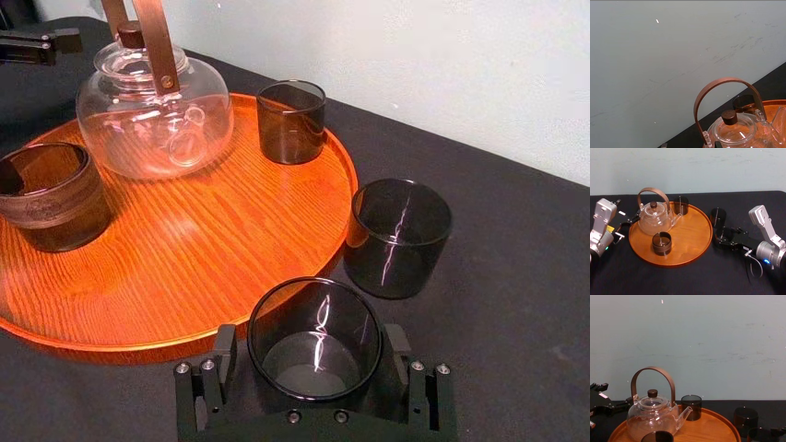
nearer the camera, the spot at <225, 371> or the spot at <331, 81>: The spot at <225, 371>
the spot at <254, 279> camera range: 0.259 metres
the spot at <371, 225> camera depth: 0.284 metres
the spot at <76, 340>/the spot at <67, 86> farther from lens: The spot at <67, 86>
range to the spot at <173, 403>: 0.203 metres
